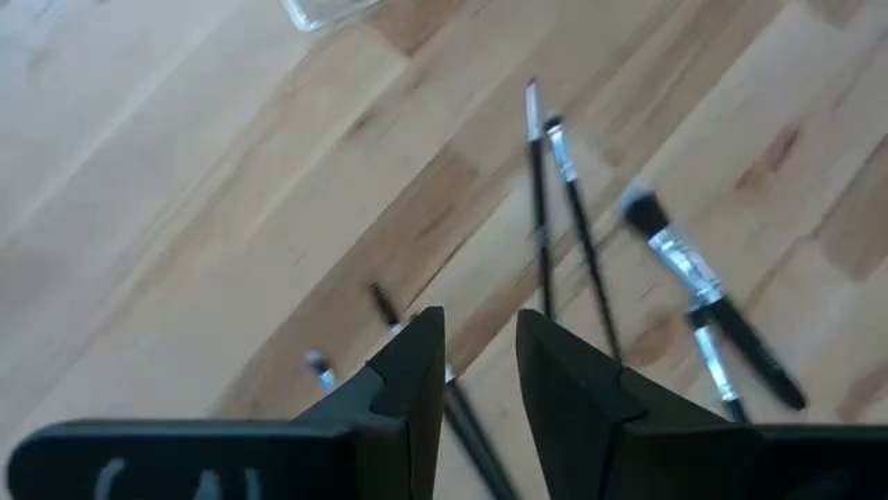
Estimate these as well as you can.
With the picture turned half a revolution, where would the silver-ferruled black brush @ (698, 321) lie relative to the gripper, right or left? left
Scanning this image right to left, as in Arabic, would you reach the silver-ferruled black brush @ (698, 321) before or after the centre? before
